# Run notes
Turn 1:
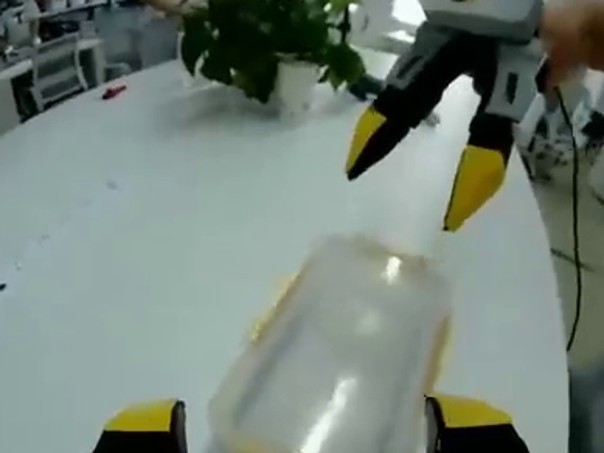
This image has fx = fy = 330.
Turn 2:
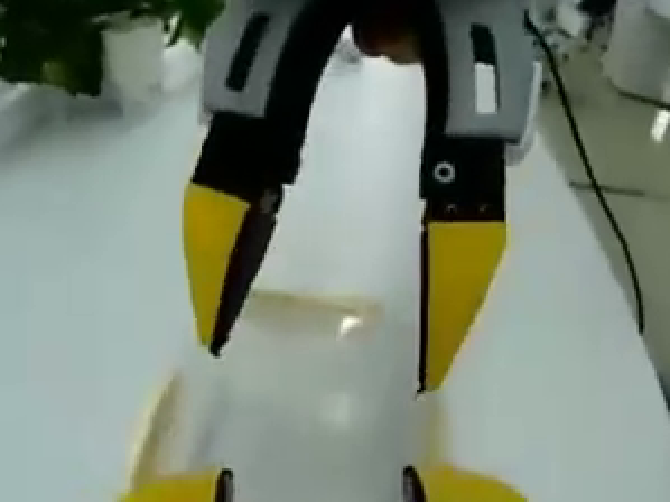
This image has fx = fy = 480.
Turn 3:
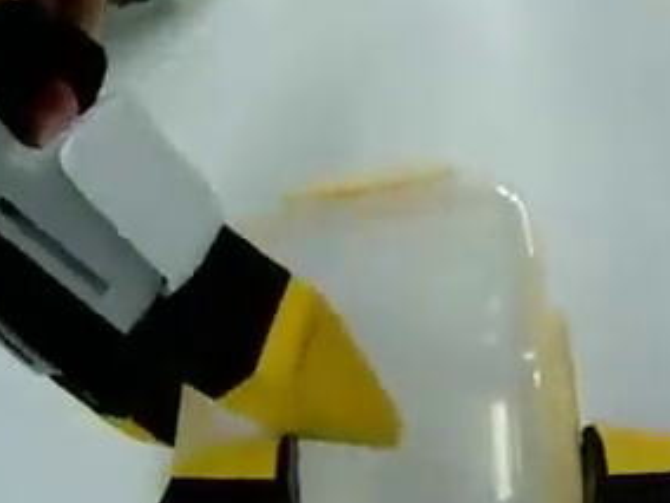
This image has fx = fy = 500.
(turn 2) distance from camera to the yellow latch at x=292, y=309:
30.9cm.
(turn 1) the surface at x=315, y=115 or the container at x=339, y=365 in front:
The container at x=339, y=365.
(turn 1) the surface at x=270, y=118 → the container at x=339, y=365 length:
49.8cm.
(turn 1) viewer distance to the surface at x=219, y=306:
27.9cm.
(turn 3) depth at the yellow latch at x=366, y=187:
26.5cm.
